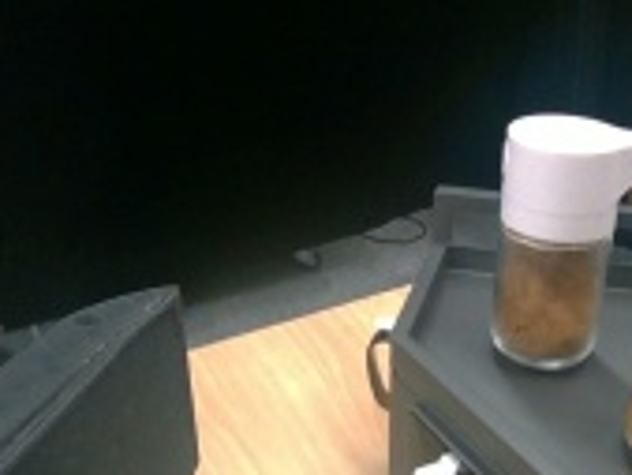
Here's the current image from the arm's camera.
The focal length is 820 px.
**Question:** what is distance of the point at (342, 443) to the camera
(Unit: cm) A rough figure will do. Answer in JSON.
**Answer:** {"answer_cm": 59}

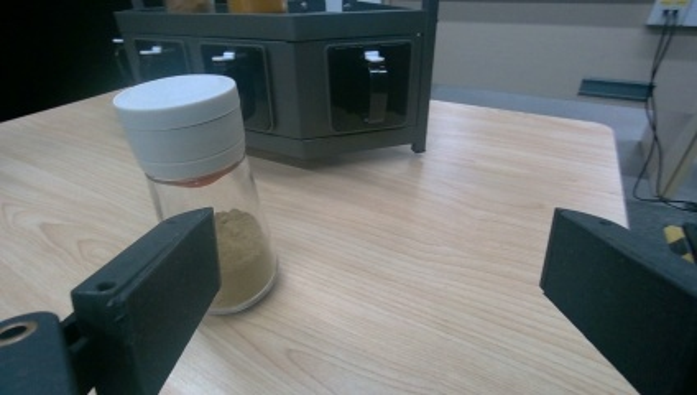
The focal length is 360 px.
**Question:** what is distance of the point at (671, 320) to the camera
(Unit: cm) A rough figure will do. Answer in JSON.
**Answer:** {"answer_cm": 6}

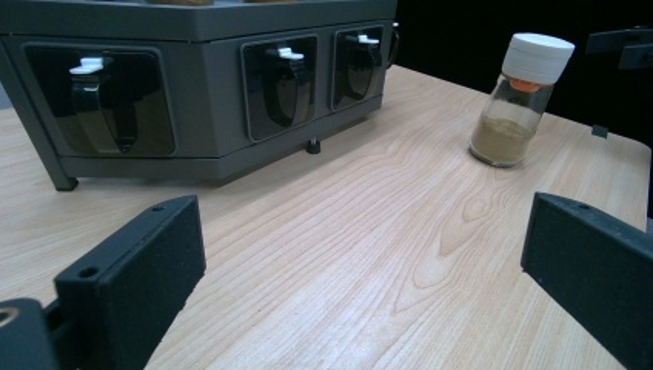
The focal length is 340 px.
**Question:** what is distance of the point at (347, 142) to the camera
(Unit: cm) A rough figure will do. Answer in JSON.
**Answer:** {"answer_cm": 43}

